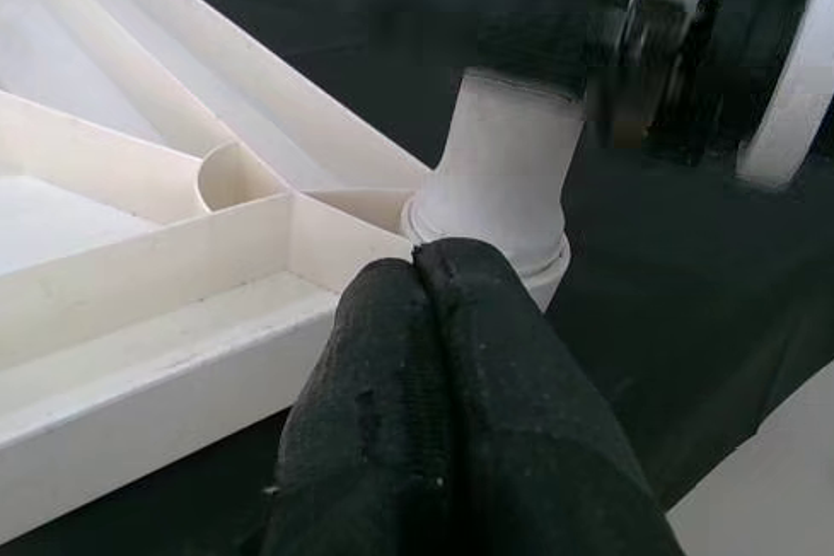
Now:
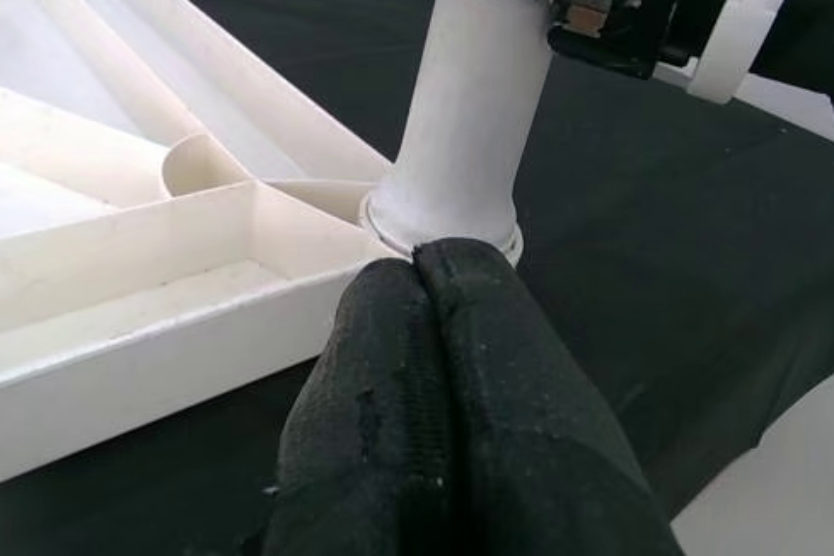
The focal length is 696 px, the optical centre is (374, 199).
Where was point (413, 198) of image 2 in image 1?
[457, 207]
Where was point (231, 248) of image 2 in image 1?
[270, 260]
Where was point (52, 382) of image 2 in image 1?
[113, 416]
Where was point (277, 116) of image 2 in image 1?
[301, 119]
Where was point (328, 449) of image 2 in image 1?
on the gripper
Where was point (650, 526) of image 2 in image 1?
on the gripper
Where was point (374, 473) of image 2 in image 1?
on the gripper
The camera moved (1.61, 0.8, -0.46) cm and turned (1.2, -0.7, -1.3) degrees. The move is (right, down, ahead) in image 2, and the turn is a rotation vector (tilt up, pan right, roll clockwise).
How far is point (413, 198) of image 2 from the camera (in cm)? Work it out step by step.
Same point in image 1: (457, 207)
Lens distortion: small
Without the rotation = (457, 207) rotated by (-1.2, 0.7, 1.3) degrees = (465, 224)
Shift in x = 465 − 413 = 52 px
Pixels from centre = 465 − 374 = 91 px
Depth = (focal length × move right − pixels from centre × move ahead) ÷ shift = (696 × 1.61 − 91 × (-0.46)) ÷ 52 = (1120.56 − (-41.86)) ÷ 52 = 1162.42 ÷ 52 = 22.4 cm
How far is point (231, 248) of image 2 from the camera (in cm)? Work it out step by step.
Same point in image 1: (270, 260)
Lens distortion: small
Without the rotation = (270, 260) rotated by (-1.2, 0.7, 1.3) degrees = (277, 272)
Shift in x = 277 − 231 = 46 px
Pixels from centre = 277 − 374 = -97 px
Depth = (focal length × move right − pixels from centre × move ahead) ÷ shift = (696 × 1.61 − (-97) × (-0.46)) ÷ 46 = (1120.56 − 44.62) ÷ 46 = 1075.94 ÷ 46 = 23.4 cm
